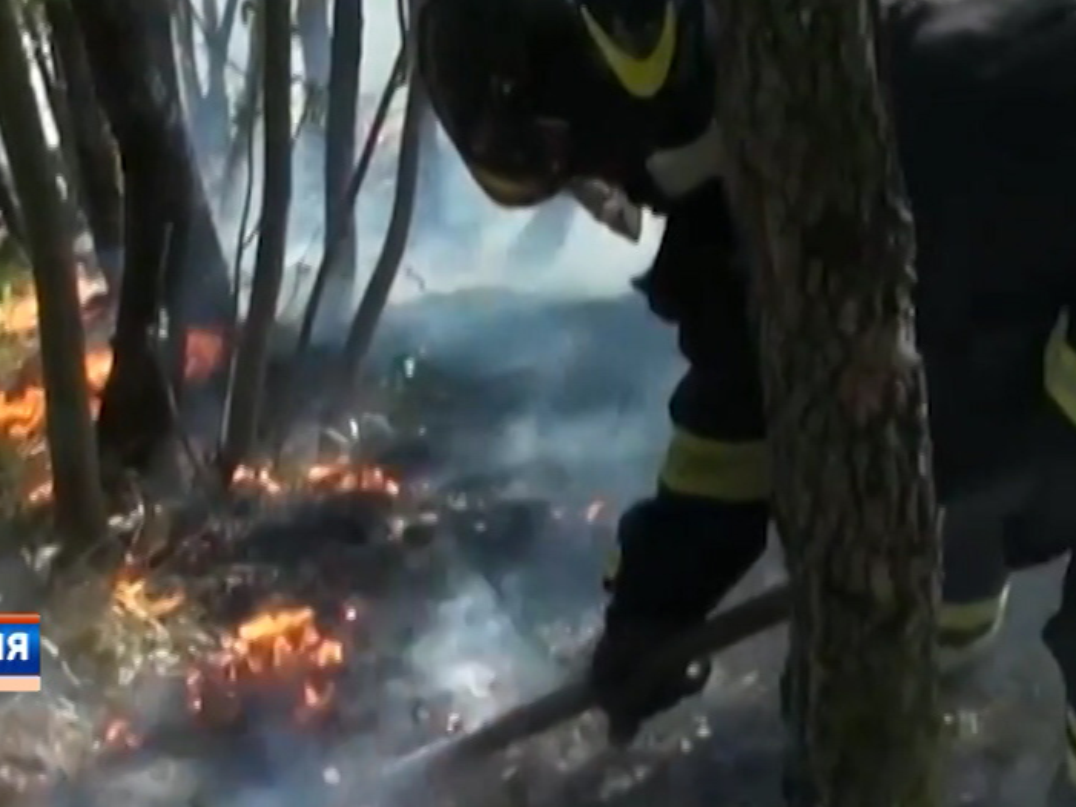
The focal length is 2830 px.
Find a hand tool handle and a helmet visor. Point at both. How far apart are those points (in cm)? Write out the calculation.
Hand tool handle: at (582, 694), depth ≈ 326.6 cm
Helmet visor: at (519, 161), depth ≈ 286.5 cm
Gap across the image ≈ 59.0 cm
Depth gap = 326.6 - 286.5 = 40.1 cm
Straight-line distance = sqrt(gap across the image^2 + depth gap^2) = sqrt(59.0^2 + 40.1^2) = 71.3 cm
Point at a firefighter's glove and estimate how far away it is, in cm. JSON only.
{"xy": [666, 600], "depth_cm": 325.8}
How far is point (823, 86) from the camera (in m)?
2.474
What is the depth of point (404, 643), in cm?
342.8
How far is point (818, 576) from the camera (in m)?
2.638
